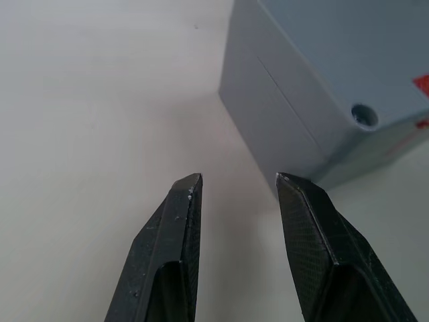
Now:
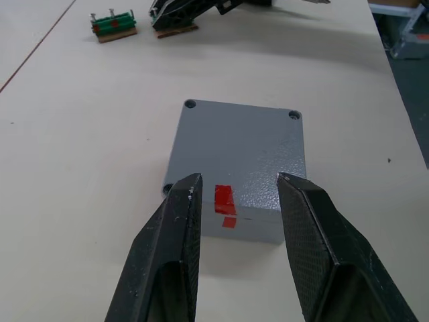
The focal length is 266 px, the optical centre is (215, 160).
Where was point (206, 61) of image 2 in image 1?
out of view
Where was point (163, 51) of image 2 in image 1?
out of view
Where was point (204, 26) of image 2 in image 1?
out of view
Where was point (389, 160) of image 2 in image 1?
out of view
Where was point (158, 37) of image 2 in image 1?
out of view
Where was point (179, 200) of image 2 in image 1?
on the gripper
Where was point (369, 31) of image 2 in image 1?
out of view
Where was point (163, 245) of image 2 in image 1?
on the gripper
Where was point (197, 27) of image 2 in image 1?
out of view
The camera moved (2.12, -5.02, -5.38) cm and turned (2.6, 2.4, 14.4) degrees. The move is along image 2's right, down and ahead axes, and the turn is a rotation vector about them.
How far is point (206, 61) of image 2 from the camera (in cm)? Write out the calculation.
Match in image 1: out of view, so can't triangulate
Depth ≈ 28.4 cm
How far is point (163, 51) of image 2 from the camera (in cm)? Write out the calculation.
Match in image 1: out of view, so can't triangulate
Depth ≈ 29.3 cm
